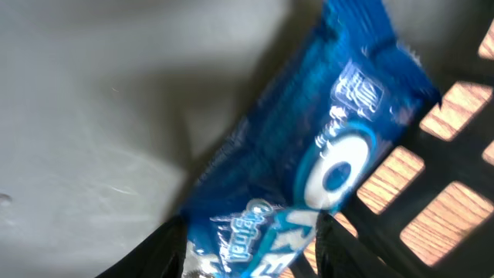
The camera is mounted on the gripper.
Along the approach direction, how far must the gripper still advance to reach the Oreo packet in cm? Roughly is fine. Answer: ~1 centimetre.
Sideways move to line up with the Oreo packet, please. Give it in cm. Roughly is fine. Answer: Right 3 centimetres.
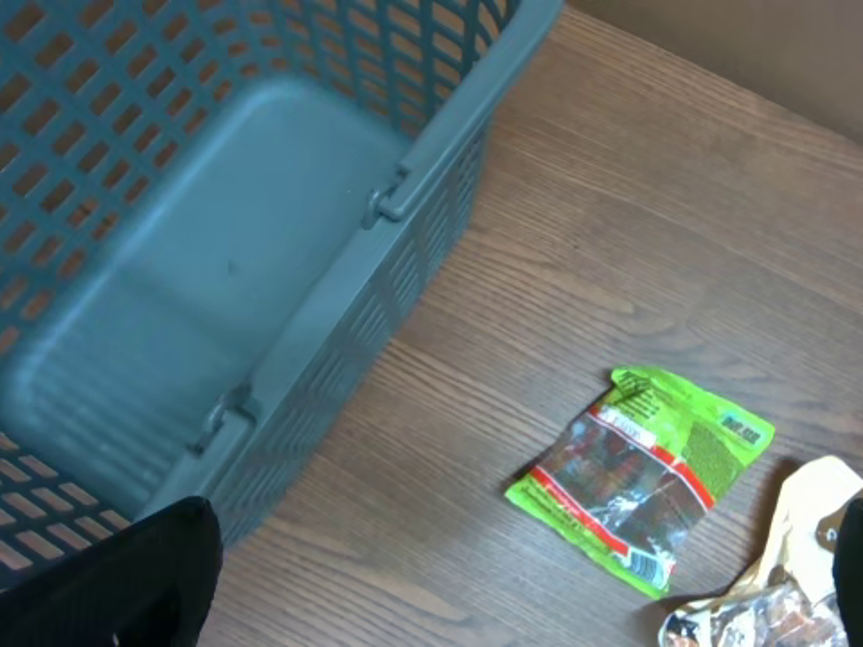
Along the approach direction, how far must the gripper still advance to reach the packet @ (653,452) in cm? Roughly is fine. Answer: ~29 centimetres.
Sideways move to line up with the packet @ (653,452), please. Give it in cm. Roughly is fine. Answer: Right 10 centimetres.
